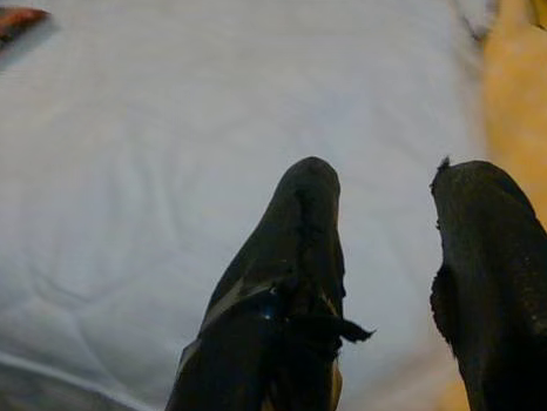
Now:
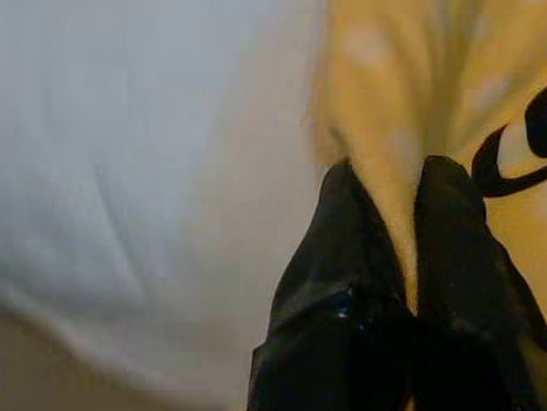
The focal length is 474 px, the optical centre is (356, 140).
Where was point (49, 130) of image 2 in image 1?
[161, 231]
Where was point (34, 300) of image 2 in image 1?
[128, 375]
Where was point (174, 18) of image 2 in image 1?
[250, 146]
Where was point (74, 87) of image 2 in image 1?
[177, 197]
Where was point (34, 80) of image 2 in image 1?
[140, 192]
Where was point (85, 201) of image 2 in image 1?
[198, 283]
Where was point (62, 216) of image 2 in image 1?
[177, 297]
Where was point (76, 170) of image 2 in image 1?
[190, 260]
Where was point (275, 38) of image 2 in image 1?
[332, 161]
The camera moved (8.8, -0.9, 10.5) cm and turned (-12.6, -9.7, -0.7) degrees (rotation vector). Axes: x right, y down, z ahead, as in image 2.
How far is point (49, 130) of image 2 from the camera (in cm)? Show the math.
Same point in image 1: (161, 231)
Lens distortion: small
With the camera's turn undone = (161, 231) rotated by (12.6, 9.7, 0.7) degrees = (252, 122)
Shift in x = 252 - 49 = 203 px
Pixels from centre = 252 - 356 = -104 px
Depth = (focal length · move right - pixels from centre · move ahead) / shift = (474 · 8.8 - (-104) · 10.5) / 203 = (4171.2 - (-1092)) / 203 = 5263.2 / 203 = 25.9 cm
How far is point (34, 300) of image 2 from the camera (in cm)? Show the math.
Same point in image 1: (128, 375)
Lens distortion: small
With the camera's turn undone = (128, 375) rotated by (12.6, 9.7, 0.7) degrees = (231, 244)
Shift in x = 231 - 34 = 197 px
Pixels from centre = 231 - 356 = -125 px
Depth = (focal length · move right - pixels from centre · move ahead) / shift = (474 · 8.8 - (-125) · 10.5) / 197 = (4171.2 - (-1312.5)) / 197 = 5483.7 / 197 = 27.8 cm
